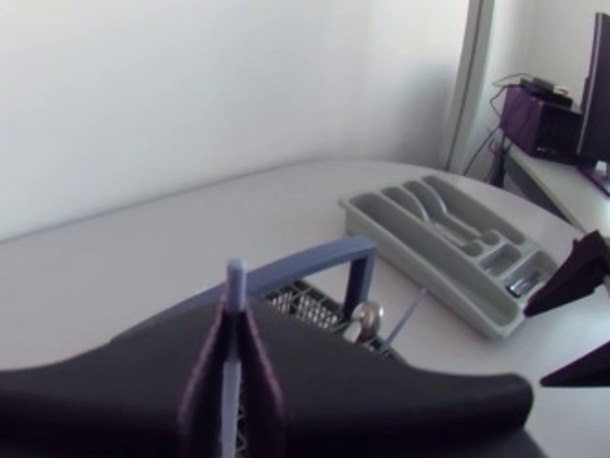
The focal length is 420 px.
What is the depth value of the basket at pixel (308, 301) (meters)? 0.403 meters
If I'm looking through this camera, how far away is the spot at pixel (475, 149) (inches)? 58.6 inches
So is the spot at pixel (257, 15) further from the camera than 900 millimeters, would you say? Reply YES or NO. NO
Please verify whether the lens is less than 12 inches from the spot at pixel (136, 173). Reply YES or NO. NO
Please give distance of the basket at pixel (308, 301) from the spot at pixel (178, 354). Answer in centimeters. 34.5 centimeters
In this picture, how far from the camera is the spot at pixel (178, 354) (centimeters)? 6.2 centimeters
